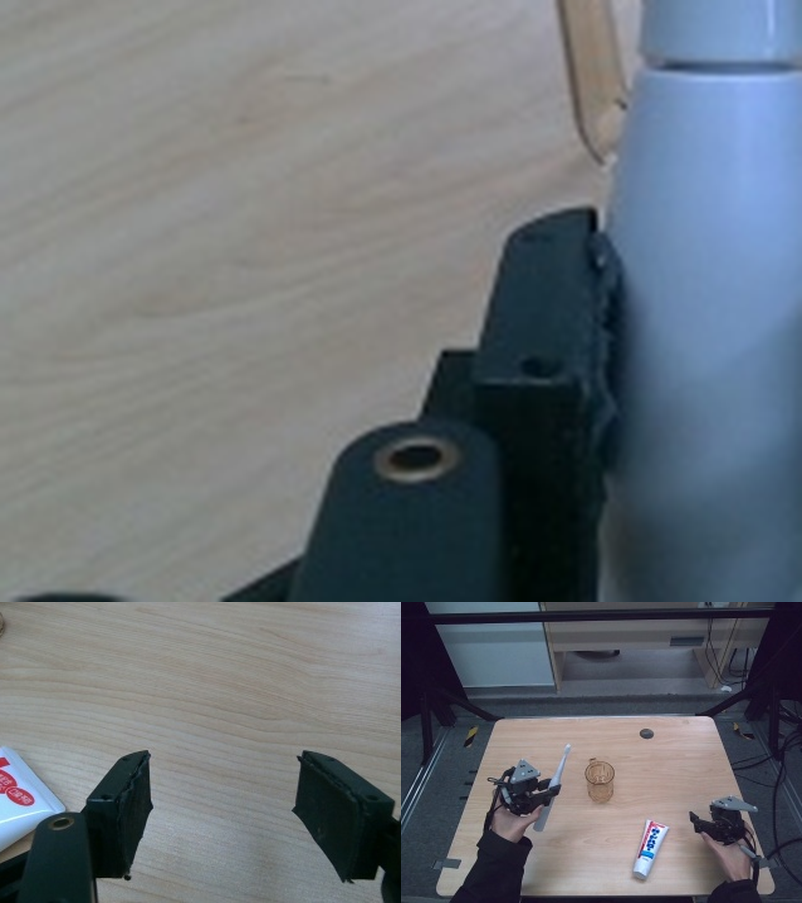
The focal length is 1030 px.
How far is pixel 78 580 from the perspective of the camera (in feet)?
0.89

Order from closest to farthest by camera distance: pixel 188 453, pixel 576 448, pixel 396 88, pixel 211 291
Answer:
pixel 576 448 < pixel 188 453 < pixel 211 291 < pixel 396 88

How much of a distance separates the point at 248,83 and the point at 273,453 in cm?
13.4

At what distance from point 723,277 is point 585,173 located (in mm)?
226

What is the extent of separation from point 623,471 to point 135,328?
23.0 centimetres

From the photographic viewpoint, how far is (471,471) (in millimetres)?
70

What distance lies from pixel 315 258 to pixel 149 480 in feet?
0.24

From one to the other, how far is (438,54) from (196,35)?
0.08 meters

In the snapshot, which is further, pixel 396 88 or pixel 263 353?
pixel 396 88

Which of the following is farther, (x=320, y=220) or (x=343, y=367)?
(x=320, y=220)

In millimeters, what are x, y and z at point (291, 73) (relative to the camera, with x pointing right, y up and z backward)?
(-35, 76, -351)

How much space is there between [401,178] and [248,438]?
91mm

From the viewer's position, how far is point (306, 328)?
297 mm

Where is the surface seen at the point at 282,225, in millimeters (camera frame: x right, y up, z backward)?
(-33, 23, -317)

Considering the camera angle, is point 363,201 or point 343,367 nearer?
point 343,367

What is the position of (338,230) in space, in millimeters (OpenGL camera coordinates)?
(-17, 21, -313)

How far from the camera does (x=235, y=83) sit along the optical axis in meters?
0.35

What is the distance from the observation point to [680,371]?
0.298 ft

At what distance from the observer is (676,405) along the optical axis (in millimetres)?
91

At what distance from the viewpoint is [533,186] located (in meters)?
0.31

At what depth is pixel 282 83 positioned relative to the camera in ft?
1.15

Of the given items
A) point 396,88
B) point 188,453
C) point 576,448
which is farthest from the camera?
point 396,88

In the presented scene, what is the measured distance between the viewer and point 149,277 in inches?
12.41
